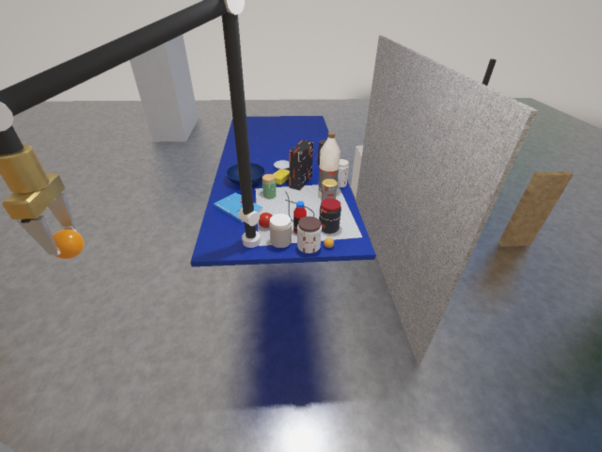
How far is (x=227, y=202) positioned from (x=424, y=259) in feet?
3.29

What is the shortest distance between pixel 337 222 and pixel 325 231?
0.191 ft

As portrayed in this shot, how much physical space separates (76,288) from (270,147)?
5.204ft

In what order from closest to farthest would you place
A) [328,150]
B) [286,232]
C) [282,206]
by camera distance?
1. [286,232]
2. [328,150]
3. [282,206]

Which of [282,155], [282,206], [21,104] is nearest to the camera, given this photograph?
[21,104]

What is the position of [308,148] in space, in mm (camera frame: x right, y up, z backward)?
(38, 373, -1514)

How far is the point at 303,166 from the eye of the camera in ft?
4.95

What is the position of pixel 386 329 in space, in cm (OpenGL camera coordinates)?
(50.7, -61.3, -187.7)

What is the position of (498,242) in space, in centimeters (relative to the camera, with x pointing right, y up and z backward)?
(157.9, -13.2, -252.6)

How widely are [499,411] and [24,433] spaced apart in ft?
7.22

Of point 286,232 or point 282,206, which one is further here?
point 282,206

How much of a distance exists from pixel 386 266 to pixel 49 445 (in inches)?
78.17

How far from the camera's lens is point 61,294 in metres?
2.05

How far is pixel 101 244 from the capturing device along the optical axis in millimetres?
2443

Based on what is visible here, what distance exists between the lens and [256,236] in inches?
47.89

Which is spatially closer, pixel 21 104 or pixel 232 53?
pixel 21 104

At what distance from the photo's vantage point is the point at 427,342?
158.7 centimetres

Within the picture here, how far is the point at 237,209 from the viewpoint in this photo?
139.6 centimetres

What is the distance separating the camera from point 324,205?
1231mm

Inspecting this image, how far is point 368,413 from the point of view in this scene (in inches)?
59.27

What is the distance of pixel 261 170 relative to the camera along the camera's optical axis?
64.52 inches

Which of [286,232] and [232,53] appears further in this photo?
[286,232]

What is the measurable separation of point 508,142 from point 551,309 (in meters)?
1.61
